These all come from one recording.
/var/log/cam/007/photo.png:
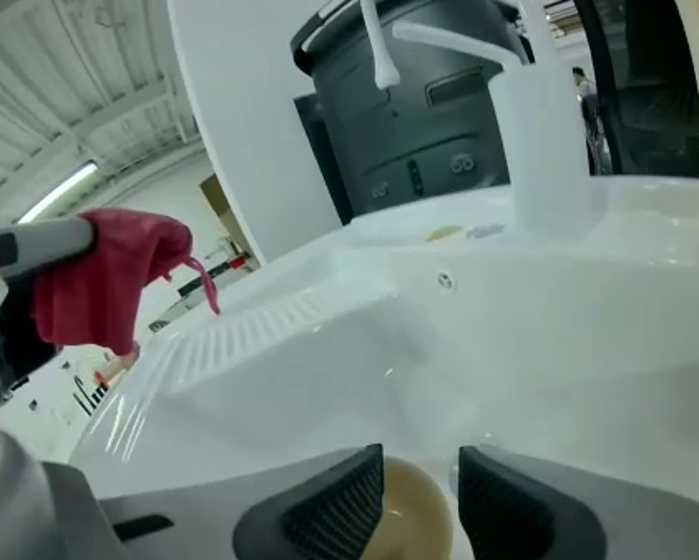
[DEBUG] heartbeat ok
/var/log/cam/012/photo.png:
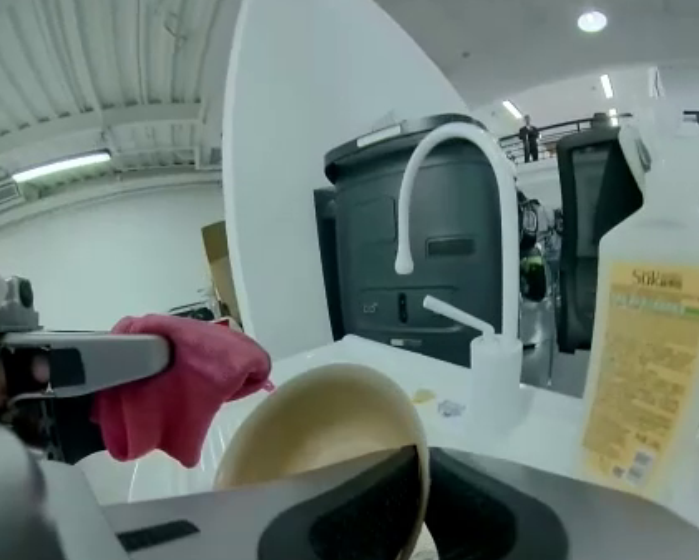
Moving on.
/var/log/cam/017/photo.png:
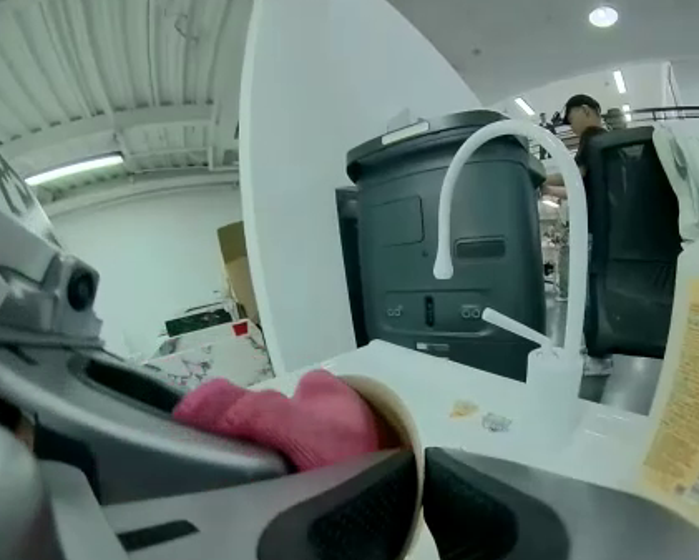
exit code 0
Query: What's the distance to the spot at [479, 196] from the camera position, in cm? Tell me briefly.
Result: Roughly 55.0 cm from the viewpoint.
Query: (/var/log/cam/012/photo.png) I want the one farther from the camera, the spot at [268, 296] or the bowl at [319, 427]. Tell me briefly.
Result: Probably the spot at [268, 296].
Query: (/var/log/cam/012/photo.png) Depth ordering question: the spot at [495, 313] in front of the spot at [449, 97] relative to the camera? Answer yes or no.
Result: yes
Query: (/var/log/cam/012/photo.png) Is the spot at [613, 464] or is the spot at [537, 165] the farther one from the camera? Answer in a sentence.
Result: That would be the spot at [537, 165].
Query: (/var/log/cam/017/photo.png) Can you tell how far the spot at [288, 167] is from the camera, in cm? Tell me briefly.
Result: 72.9 cm.
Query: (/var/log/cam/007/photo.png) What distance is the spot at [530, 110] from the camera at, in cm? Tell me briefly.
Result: 11.8 cm.
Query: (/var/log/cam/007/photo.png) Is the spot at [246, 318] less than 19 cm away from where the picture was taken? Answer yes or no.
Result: no
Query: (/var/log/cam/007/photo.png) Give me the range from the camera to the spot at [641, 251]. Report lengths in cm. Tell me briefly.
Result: Around 7.9 cm.
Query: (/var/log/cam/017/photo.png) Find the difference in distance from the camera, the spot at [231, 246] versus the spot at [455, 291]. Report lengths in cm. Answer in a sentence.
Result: I'd say 114.4 cm.
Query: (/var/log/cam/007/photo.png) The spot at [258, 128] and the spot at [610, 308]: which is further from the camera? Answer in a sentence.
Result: The spot at [258, 128] is more distant.
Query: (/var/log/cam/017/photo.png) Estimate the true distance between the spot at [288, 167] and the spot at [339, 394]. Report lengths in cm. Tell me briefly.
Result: Best guess: 74.4 cm.
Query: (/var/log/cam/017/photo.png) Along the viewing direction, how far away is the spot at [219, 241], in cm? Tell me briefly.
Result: Depth: 170.8 cm.
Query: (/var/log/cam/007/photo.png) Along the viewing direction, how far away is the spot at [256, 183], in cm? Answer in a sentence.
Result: Its depth is about 67.2 cm.
